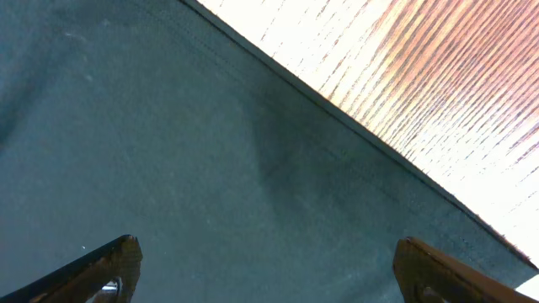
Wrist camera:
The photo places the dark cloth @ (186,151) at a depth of 19.3 centimetres.
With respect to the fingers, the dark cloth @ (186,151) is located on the left.
